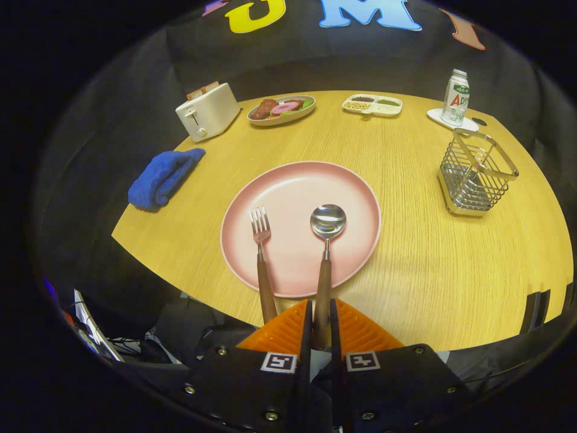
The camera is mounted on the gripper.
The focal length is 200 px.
- desk position in the image: 427,270
- pink plate visible: yes
- camera depth of the spoon: 23.6 centimeters
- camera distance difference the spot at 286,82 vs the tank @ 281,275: not visible
